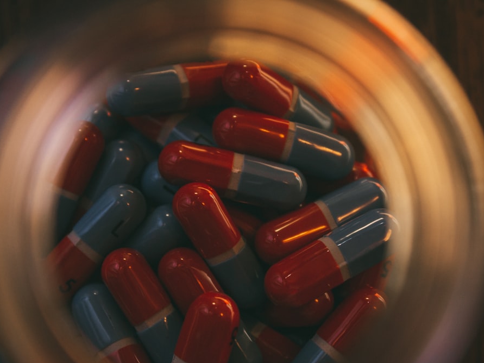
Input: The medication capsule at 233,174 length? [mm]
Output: roughly 21 millimeters
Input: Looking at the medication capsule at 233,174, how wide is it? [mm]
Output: roughly 6 millimeters
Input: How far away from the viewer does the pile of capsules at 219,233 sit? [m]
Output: roughly 0.113 meters
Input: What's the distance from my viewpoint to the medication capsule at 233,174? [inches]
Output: roughly 4.6 inches
